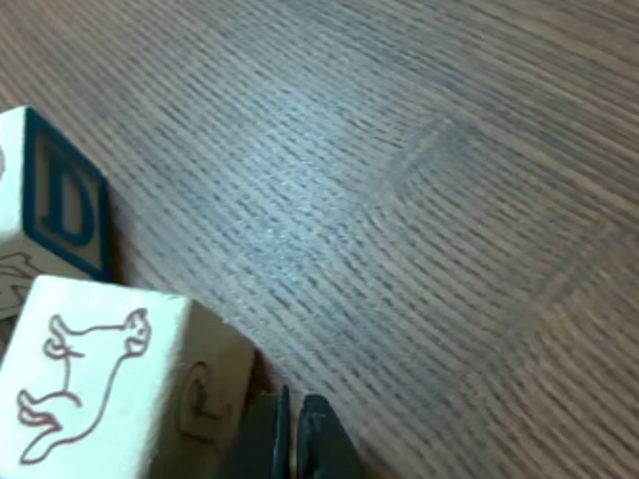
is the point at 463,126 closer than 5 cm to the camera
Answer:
nope
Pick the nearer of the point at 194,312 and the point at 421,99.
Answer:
the point at 194,312
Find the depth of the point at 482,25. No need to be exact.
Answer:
13 cm
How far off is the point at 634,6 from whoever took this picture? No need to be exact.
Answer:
13 cm
